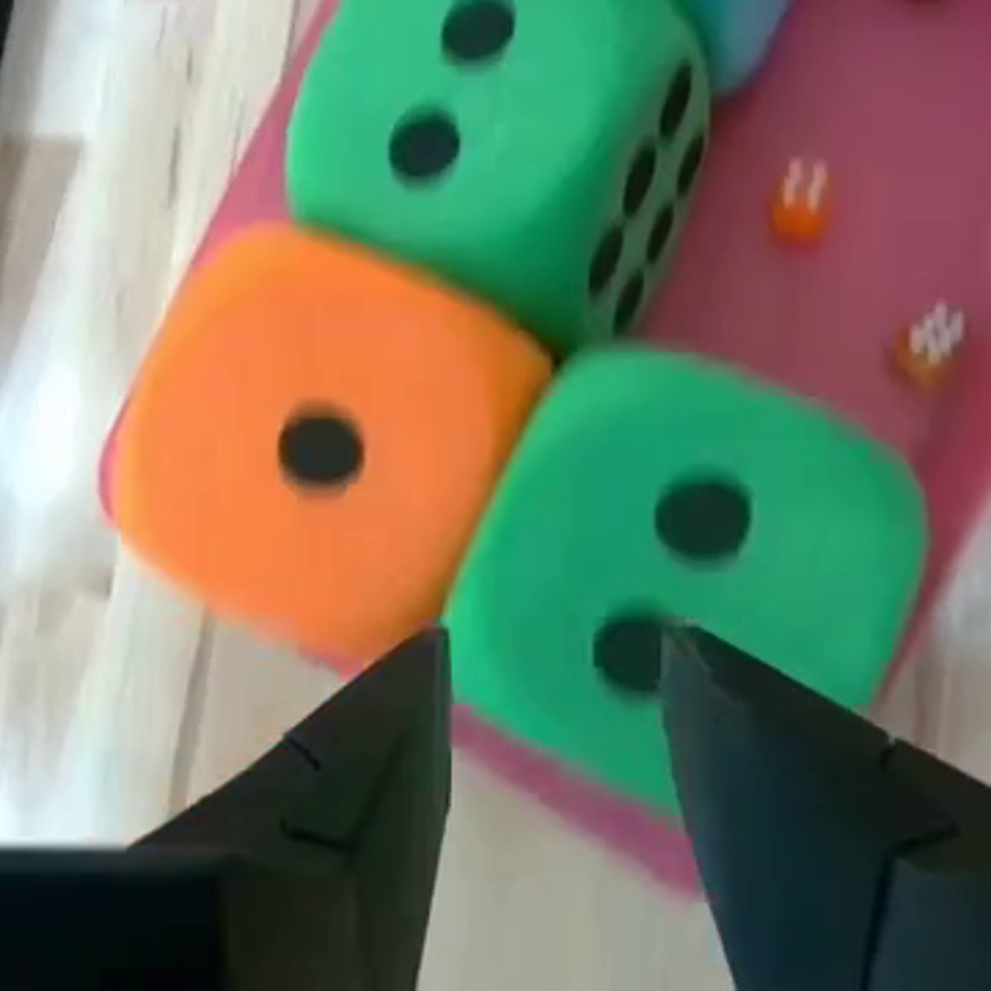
<question>Suppose the planner mirrors the frame horizontally. Which side, right or left, holds the pink tray at (989,114)?</question>
<answer>Left.</answer>
<question>If the orange die at (337,389) were pushed directly away from the green die at (703,507), would it move to the right or left in the image?</question>
<answer>Left.</answer>
<question>If this picture were projected onto a translucent screen, which side would the orange die at (337,389) be on for someone watching from behind it: left or right?</question>
<answer>Right.</answer>
<question>Of the right or left border of the picture, which does the green die at (703,507) sit away from?</question>
<answer>Left.</answer>
